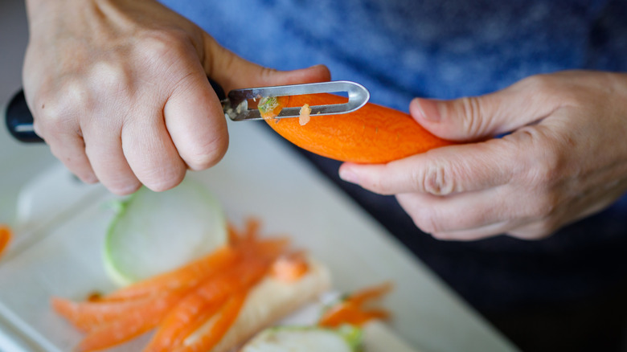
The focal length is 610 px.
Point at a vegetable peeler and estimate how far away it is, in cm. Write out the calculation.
Pixel: (230, 105)
Edges: (5, 118), (368, 92)
Size in the image = sqrt((368 - 5)^2 + (118 - 92)^2) = 364 px
True size: about 15.6 cm
Depth = focal length * true size / size in the image = 610 * 15.6 / 364 = 26.1 cm
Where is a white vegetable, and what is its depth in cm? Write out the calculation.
Pixel: (163, 231)
Edges: (104, 258), (219, 205)
Size in the image = sqrt((219 - 104)^2 + (258 - 205)^2) = 127 px
True size: about 7.8 cm
Depth = focal length * true size / size in the image = 610 * 7.8 / 127 = 37.5 cm
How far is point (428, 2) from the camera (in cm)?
37.0
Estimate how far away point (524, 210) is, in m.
0.302
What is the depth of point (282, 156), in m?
0.487
